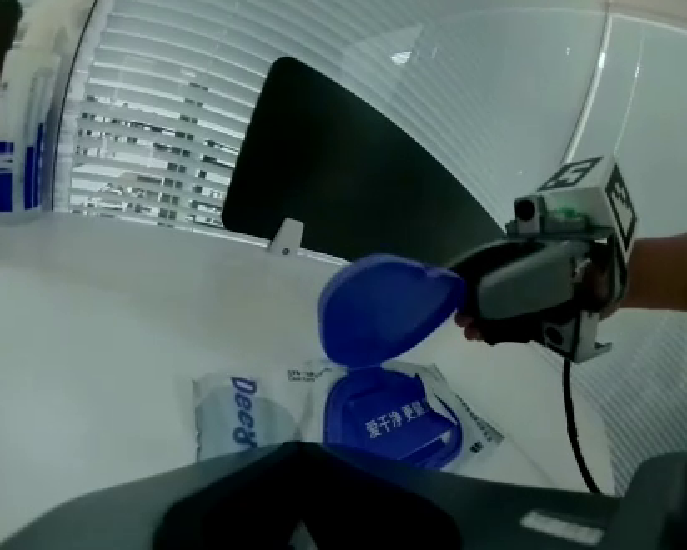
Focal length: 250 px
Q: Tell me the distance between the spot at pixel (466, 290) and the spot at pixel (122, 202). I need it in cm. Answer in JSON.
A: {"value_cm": 38.9}
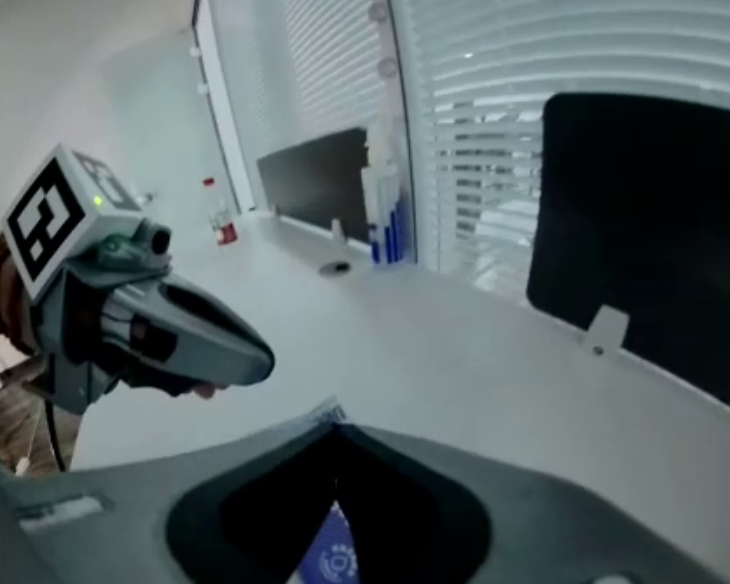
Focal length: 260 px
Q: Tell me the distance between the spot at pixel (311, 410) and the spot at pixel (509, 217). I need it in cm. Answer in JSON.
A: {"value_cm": 33.5}
